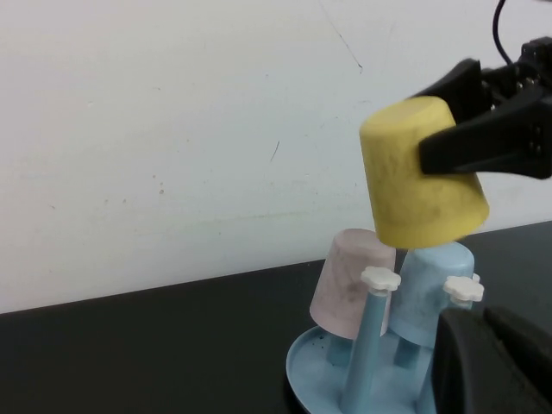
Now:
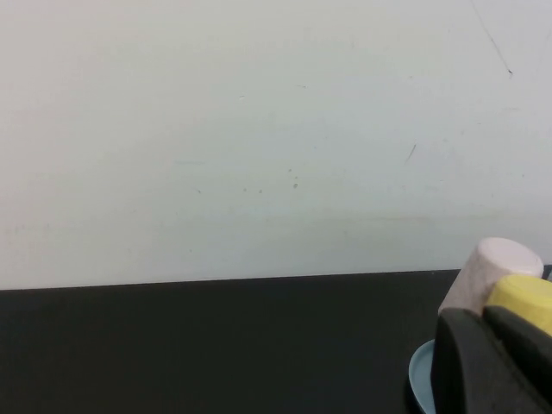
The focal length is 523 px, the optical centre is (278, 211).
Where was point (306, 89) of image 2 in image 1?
[161, 92]
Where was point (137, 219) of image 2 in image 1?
out of view
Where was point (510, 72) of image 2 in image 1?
[359, 68]
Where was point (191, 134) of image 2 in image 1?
[36, 146]
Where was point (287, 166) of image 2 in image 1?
[150, 173]
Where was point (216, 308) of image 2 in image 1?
[85, 329]
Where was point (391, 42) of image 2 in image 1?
[243, 43]
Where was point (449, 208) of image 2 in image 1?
[317, 200]
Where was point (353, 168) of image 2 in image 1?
[219, 169]
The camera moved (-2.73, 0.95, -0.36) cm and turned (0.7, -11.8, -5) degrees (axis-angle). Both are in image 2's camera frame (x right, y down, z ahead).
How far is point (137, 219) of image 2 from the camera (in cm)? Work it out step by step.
In image 1: out of view, so can't triangulate
Estimated depth ≈ 60.6 cm
